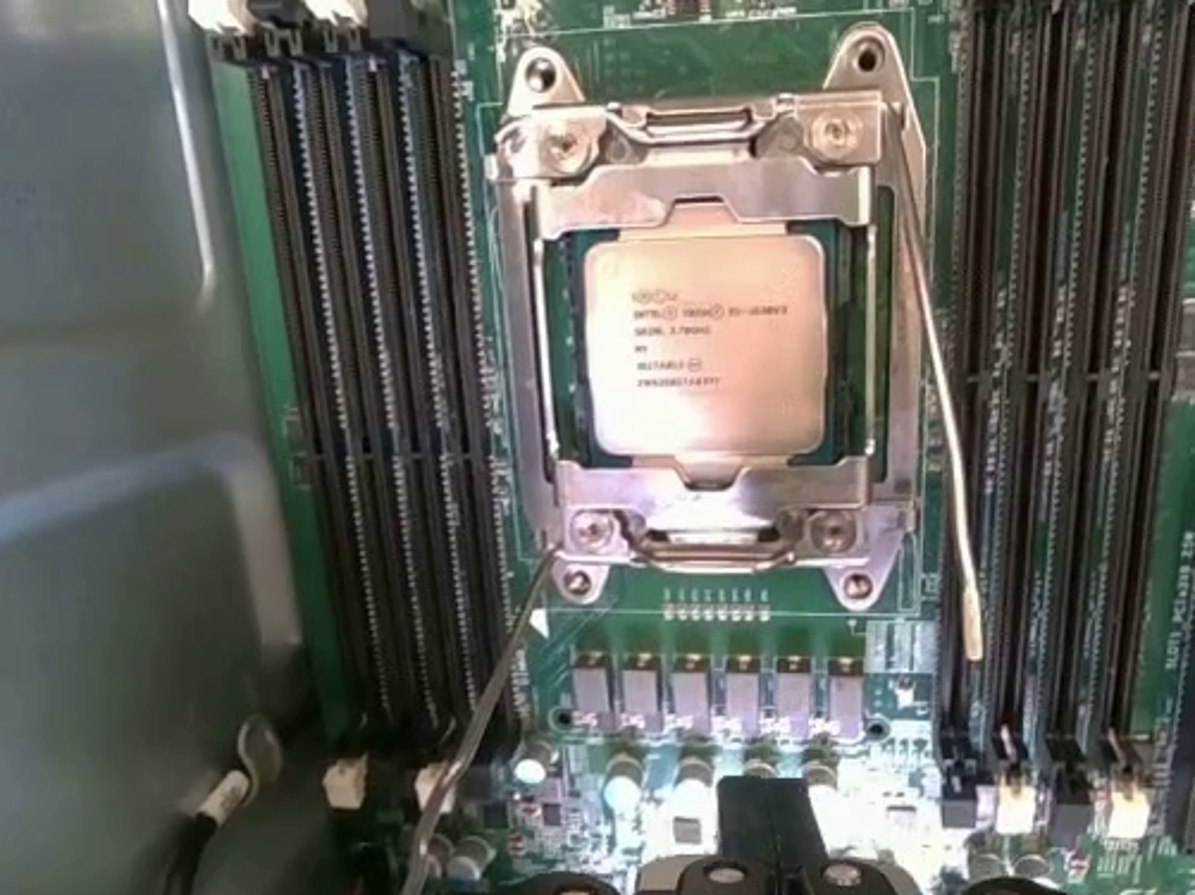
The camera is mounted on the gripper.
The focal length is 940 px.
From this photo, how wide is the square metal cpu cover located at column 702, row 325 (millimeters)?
For the square metal cpu cover located at column 702, row 325, the width is 43 mm.
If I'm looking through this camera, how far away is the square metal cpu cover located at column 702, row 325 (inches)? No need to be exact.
The range from the camera to the square metal cpu cover located at column 702, row 325 is 6 in.
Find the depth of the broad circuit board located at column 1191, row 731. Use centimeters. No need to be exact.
The distance between the lens and the broad circuit board located at column 1191, row 731 is 18 cm.
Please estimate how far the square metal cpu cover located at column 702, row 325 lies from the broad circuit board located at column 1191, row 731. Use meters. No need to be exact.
Taking depth into account, the square metal cpu cover located at column 702, row 325 and the broad circuit board located at column 1191, row 731 are 0.12 m apart.
